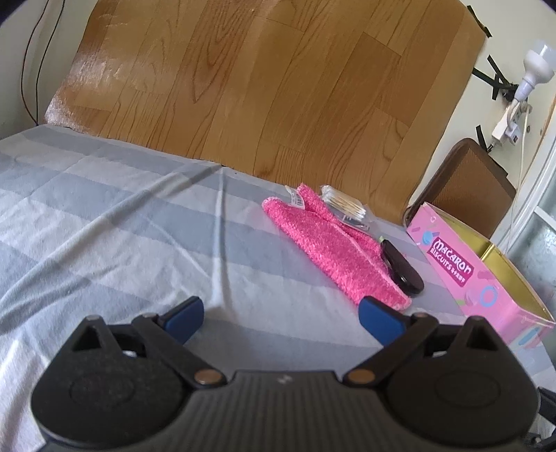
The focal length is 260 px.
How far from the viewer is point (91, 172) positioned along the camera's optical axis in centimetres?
21.4

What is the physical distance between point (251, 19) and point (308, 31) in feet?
0.313

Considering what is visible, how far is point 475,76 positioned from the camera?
0.365 metres

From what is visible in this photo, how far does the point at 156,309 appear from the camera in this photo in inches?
5.39

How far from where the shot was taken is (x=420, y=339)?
73mm

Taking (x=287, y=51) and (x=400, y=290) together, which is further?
(x=287, y=51)

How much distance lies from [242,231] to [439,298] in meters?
0.265

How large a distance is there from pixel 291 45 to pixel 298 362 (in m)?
0.432

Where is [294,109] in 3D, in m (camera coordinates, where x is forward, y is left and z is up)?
(0.401, -0.016, 0.219)

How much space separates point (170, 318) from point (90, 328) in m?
0.037

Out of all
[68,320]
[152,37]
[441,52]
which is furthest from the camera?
[441,52]

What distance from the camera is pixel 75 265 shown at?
0.129 meters

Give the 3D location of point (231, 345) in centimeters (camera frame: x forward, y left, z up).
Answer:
(14.1, 3.1, -6.2)

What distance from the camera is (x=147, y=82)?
32.6 centimetres

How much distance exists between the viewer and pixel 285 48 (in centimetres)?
33.7

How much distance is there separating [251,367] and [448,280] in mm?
338

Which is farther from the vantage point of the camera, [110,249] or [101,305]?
[110,249]

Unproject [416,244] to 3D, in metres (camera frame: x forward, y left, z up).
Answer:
(0.436, -0.244, -0.010)

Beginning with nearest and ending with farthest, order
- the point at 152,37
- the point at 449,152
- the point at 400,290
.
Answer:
the point at 400,290, the point at 152,37, the point at 449,152

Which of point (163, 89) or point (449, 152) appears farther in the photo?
point (449, 152)

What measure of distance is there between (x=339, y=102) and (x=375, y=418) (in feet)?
1.505

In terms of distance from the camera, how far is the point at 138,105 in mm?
334

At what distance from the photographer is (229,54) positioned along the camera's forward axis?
334 millimetres
